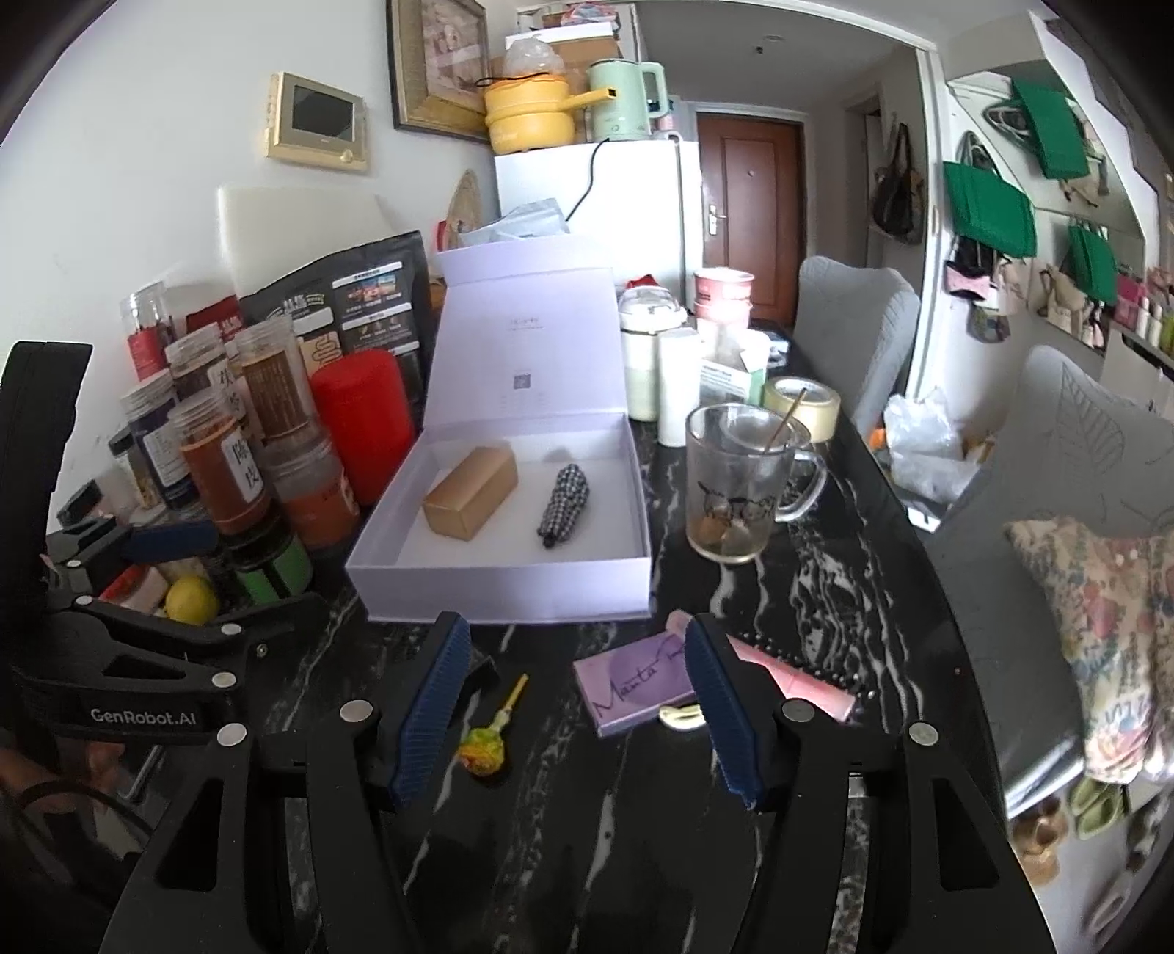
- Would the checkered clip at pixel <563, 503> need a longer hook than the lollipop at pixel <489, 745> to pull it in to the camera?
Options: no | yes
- yes
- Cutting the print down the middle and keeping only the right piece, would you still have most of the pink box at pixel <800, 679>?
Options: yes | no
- yes
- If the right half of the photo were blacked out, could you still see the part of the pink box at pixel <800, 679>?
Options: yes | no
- no
